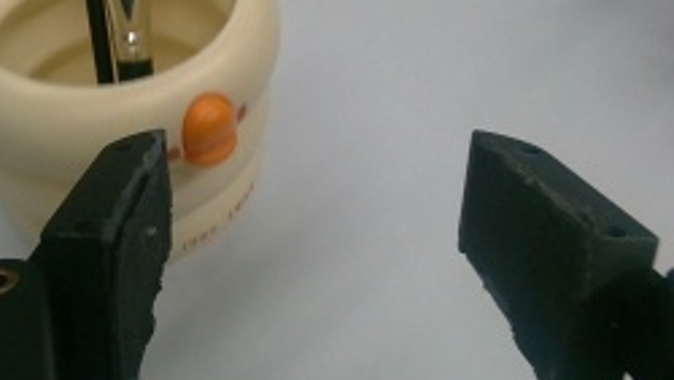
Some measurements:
Which is at less depth: the spot at (613,84) or the spot at (451,278)?
A: the spot at (613,84)
B: the spot at (451,278)
Answer:
B: the spot at (451,278)
How much distance separates the camera from the spot at (114,206)?
A: 2.9cm
B: 11.8cm
C: 4.6cm
D: 7.4cm
Answer:
D: 7.4cm
Is the camera closer to the spot at (357,181) than to the spot at (25,84)?
A: No
B: Yes
Answer:
A: No
How far away does the spot at (583,332) sit from the point where this was shot?
A: 7.9cm
B: 4.1cm
C: 2.2cm
Answer:
A: 7.9cm
Can you tell if the spot at (459,340) is more than 10cm away from the camera?
A: No
B: Yes
Answer:
B: Yes
Give an estimate of the distance between the spot at (613,84) and the spot at (25,84).
A: 18.0cm
B: 7.4cm
C: 11.6cm
D: 28.2cm
Answer:
D: 28.2cm
Estimate the true distance between the spot at (357,181) and the spot at (583,332).
A: 3.8cm
B: 17.9cm
C: 8.2cm
Answer:
B: 17.9cm
